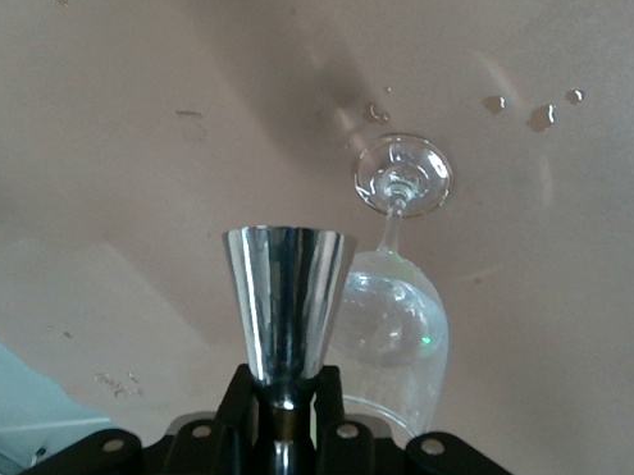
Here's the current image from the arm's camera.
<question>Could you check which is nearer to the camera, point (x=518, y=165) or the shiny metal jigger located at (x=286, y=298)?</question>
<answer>the shiny metal jigger located at (x=286, y=298)</answer>
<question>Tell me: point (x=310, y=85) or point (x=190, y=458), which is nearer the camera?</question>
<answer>point (x=190, y=458)</answer>
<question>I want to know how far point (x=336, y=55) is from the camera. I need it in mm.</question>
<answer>around 303 mm</answer>
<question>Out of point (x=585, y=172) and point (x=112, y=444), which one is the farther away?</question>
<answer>point (x=585, y=172)</answer>
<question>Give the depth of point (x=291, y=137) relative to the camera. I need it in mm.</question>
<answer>around 351 mm</answer>
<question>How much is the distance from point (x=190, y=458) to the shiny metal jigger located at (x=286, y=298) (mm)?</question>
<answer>around 45 mm</answer>
